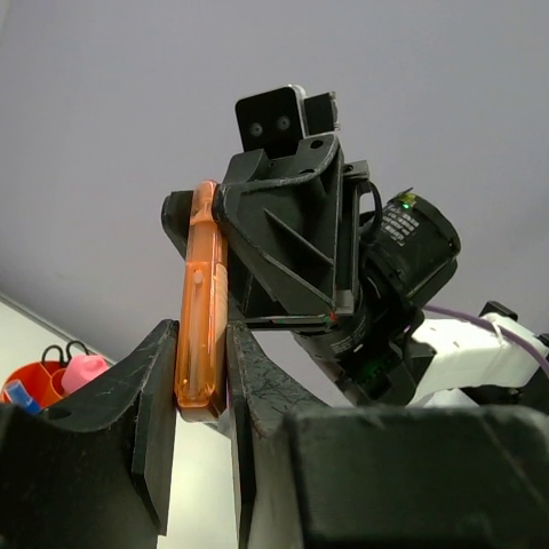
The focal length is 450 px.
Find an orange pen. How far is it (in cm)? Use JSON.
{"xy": [200, 345], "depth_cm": 12.9}
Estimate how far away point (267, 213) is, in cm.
17.8
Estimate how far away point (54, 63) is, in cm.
73.7
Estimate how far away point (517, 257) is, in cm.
65.2
